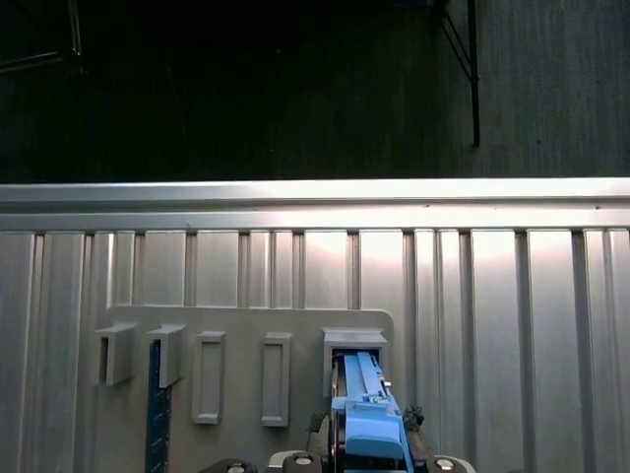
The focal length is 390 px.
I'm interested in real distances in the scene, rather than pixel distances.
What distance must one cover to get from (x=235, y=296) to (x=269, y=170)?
2.610 ft

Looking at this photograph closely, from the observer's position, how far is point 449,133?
39.85 inches

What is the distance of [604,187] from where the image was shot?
0.27 meters

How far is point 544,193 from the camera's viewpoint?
27.4cm

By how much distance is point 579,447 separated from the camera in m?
0.27

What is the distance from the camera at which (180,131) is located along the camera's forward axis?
41.83 inches

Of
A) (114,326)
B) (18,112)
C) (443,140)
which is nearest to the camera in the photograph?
(114,326)

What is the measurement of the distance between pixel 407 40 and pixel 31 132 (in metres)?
1.08

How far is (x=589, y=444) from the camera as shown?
26.6 cm

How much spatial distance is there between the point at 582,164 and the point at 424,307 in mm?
970

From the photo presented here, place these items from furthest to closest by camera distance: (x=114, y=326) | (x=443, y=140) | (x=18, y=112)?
(x=18, y=112) > (x=443, y=140) > (x=114, y=326)

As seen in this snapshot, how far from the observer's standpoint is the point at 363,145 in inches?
40.21

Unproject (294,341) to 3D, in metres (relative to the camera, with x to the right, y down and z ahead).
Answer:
(-0.014, 0.068, 0.264)

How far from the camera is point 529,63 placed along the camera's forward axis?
1020mm

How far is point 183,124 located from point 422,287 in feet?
3.17

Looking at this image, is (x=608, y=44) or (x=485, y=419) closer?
(x=485, y=419)

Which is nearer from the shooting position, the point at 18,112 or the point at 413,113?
the point at 413,113

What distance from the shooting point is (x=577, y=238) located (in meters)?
0.27

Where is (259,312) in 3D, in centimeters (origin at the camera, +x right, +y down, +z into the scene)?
(-3.8, 4.9, 26.6)

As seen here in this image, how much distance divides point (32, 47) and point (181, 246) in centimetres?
122.4

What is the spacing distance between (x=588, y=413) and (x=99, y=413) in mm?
339

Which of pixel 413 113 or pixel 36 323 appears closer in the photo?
pixel 36 323

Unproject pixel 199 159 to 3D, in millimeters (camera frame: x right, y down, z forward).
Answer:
(-313, -221, 1053)
